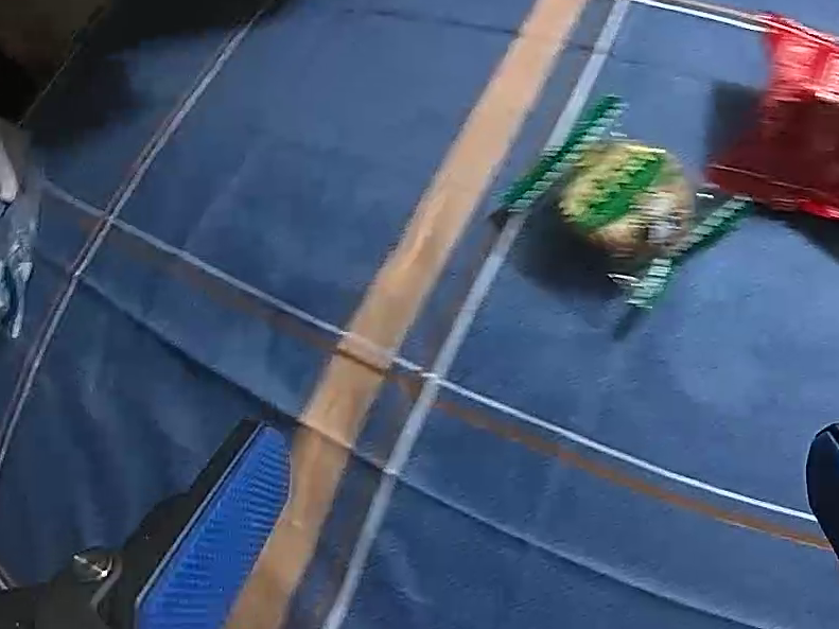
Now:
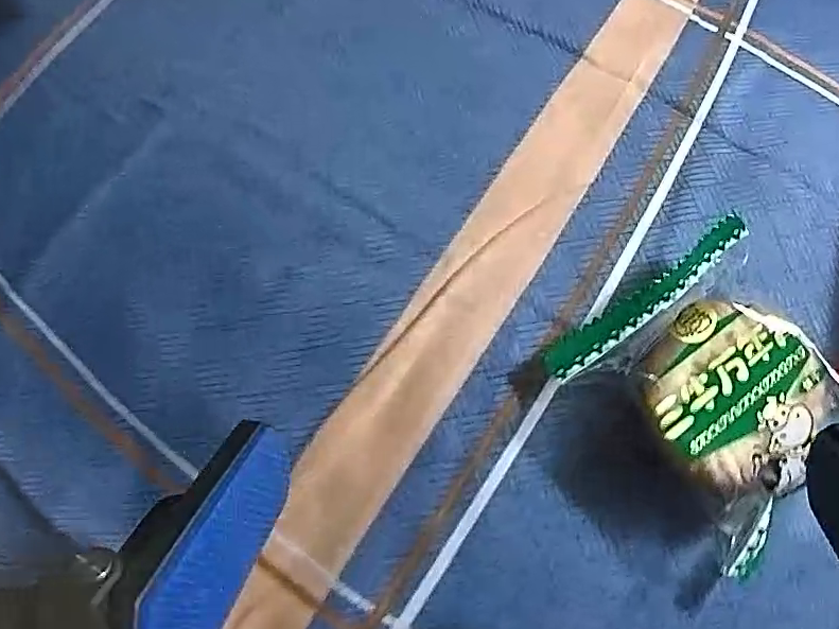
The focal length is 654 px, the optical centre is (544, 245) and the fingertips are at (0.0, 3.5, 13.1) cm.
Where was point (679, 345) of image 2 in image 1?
[580, 171]
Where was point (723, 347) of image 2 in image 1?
[610, 166]
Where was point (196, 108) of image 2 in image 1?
[280, 125]
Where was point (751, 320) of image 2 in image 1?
[628, 149]
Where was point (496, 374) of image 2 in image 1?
[483, 219]
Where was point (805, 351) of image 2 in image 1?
[669, 161]
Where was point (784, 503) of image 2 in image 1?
[679, 265]
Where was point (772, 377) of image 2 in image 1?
[645, 178]
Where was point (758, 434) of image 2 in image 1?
[633, 211]
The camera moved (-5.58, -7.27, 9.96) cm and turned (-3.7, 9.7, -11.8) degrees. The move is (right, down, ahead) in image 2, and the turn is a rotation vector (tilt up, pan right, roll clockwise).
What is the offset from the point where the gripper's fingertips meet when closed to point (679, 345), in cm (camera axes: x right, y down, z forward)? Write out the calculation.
In image 1: (580, 171)
Lens distortion: small
With the camera's turn undone = (580, 171) rotated by (3.7, -9.7, 11.8) degrees = (488, 125)
Disparity in y = 125 - 345 = -220 px
Pixels from centre = 125 - 245 = -120 px
Depth = (focal length * move down - pixels from centre * move ahead) / disparity = (654 * (-7.27) - (-120) * 9.96) / (-220) = (-4754.58 - (-1195.2)) / (-220) = -3559.38 / (-220) = 16.2 cm
Right of the camera = (x - centre x) * depth / focal length = (679 - 544) * 16.2 / 654 = 3.3 cm
Down from the camera = (y - centre y) * depth / focal length = (345 - 245) * 16.2 / 654 = 2.5 cm
From the fingertips = (right, down, depth) - fingertips = (3.3, 2.5, 16.2) - (0.0, 3.5, 13.1) = (3.3, -1.0, 3.1) cm
Would the fingertips close on that exact spot? no
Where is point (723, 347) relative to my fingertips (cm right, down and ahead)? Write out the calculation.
In image 1: (610, 166)
Lens distortion: small
With the camera's turn undone = (610, 166) rotated by (3.7, -9.7, 11.8) degrees = (519, 127)
Disparity in y = 127 - 347 = -220 px
Pixels from centre = 127 - 245 = -118 px
Depth = (focal length * move down - pixels from centre * move ahead) / disparity = (654 * (-7.27) - (-118) * 9.96) / (-220) = (-4754.58 - (-1175.28)) / (-220) = -3579.3 / (-220) = 16.3 cm
Right of the camera ~ 4.6 cm
Down from the camera ~ 2.6 cm
From the fingertips = (right, down, depth) - fingertips = (4.6, 2.6, 16.3) - (0.0, 3.5, 13.1) = (4.6, -0.9, 3.2) cm
Would the fingertips close on that exact spot? no
